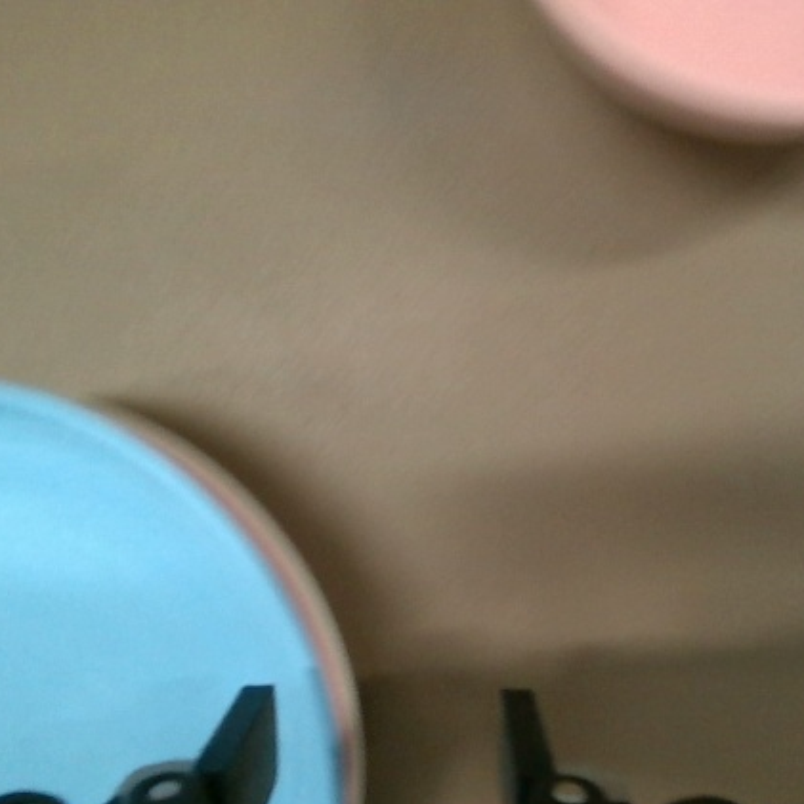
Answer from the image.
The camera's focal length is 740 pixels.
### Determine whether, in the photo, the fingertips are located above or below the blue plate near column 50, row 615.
below

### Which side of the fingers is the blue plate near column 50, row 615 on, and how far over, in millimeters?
105 to the left

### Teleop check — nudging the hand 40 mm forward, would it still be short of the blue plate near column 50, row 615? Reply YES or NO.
YES

